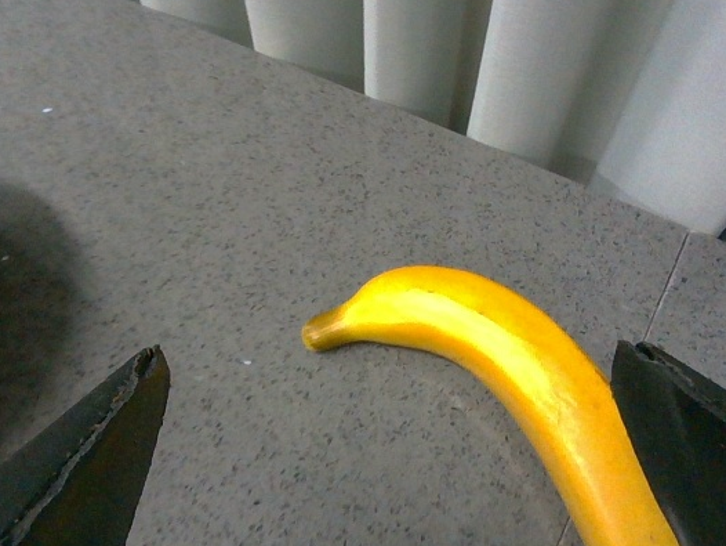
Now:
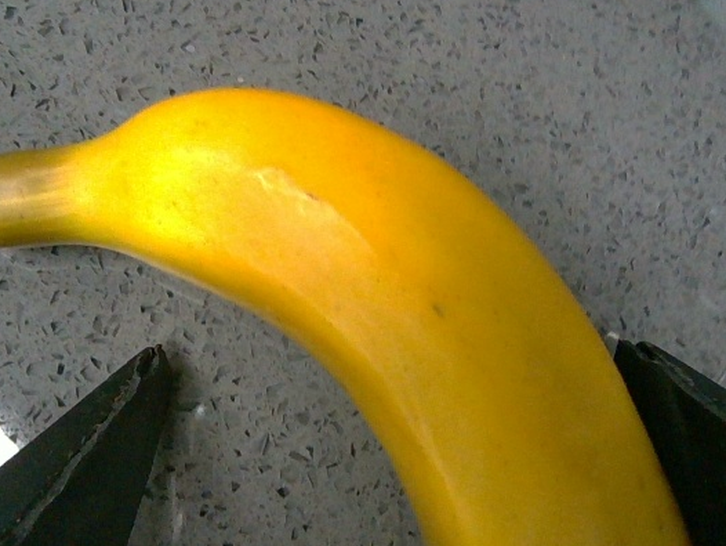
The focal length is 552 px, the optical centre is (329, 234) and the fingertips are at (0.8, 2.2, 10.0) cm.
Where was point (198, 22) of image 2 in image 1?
[361, 255]
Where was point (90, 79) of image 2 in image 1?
[327, 287]
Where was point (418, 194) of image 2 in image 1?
[468, 285]
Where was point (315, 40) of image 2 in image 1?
[409, 248]
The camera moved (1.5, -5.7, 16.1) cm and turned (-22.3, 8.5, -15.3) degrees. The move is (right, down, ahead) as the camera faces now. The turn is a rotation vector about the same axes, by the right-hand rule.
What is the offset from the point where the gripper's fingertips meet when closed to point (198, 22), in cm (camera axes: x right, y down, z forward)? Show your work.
In image 1: (361, 255)
Lens distortion: small
With the camera's turn undone = (361, 255) rotated by (22.3, -8.5, 15.3) degrees = (301, 31)
Disparity in x = 301 - 198 = 103 px
Pixels from centre = 301 - 329 = -28 px
Depth = (focal length · move right - pixels from centre · move ahead) / disparity = (552 · 1.5 - (-28) · 16.1) / 103 = (828 - (-450.8)) / 103 = 1278.8 / 103 = 12.4 cm
Right of the camera = (x - centre x) · depth / focal length = (198 - 329) · 12.4 / 552 = -2.9 cm
Down from the camera = (y - centre y) · depth / focal length = (22 - 234) · 12.4 / 552 = -4.8 cm
From the fingertips = (right, down, depth) - fingertips = (-2.9, -4.8, 12.4) - (0.8, 2.2, 10.0) = (-3.7, -7.0, 2.4) cm
Between the fingers? no
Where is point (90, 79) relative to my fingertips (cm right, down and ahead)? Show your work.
In image 1: (327, 287)
Lens distortion: small
With the camera's turn undone = (327, 287) rotated by (22.3, -8.5, 15.3) degrees = (258, 55)
Disparity in x = 258 - 90 = 168 px
Pixels from centre = 258 - 329 = -71 px
Depth = (focal length · move right - pixels from centre · move ahead) / disparity = (552 · 1.5 - (-71) · 16.1) / 168 = (828 - (-1143.1)) / 168 = 1971.1 / 168 = 11.7 cm
Right of the camera = (x - centre x) · depth / focal length = (90 - 329) · 11.7 / 552 = -5.1 cm
Down from the camera = (y - centre y) · depth / focal length = (79 - 234) · 11.7 / 552 = -3.3 cm
From the fingertips = (right, down, depth) - fingertips = (-5.1, -3.3, 11.7) - (0.8, 2.2, 10.0) = (-5.9, -5.5, 1.7) cm
Between the fingers? no
